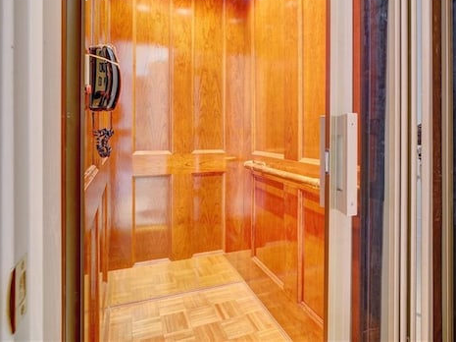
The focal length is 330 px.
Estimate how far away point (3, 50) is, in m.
0.56
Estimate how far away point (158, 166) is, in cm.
223.1
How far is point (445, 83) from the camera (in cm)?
89.0
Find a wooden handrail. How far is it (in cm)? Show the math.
Position in the image: (281, 173)
Edge pixels: (243, 163), (319, 184)
Size in the image = √((319 − 243)² + (184 − 163)²) = 79 px
True size ≈ 45.0 cm
Depth = focal length × true size ÷ size in the image = 330 × 45.0 ÷ 79 = 188.0 cm
